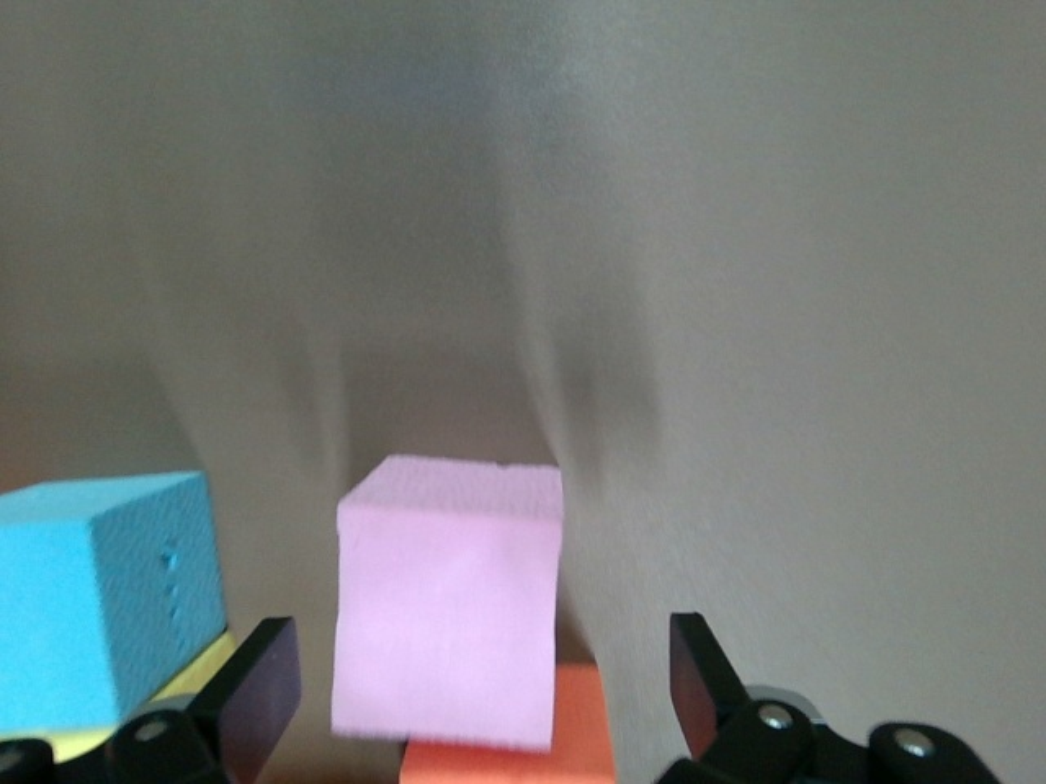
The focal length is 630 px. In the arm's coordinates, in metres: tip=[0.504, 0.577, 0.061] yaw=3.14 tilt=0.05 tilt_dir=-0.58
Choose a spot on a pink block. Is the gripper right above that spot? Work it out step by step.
Pink block: at (445, 649)
Going straight down, the gripper lands at: (486, 620)
Offset right in the image ≈ -0.011 m
Offset up in the image ≈ -0.008 m
Image right, in the arm's axes = (cos(yaw), sin(yaw)) = (cos(3.14), sin(3.14)) = (-1.000, 0.002)
Image up, in the arm's axes = (-sin(yaw), cos(yaw)) = (-0.002, -1.000)
Move = offset right · image right + offset up · image up = -0.011 · (-1.000, 0.002) + (-0.008) · (-0.002, -1.000) = (0.011, 0.008) m
Target = tip + move = (0.504, 0.577) + (0.011, 0.008) = (0.515, 0.585) m
Distance to move = √(0.011² + 0.008²) = 0.014 m
Lined up (within 0.02 m)? 0.014 < 0.02, so yes
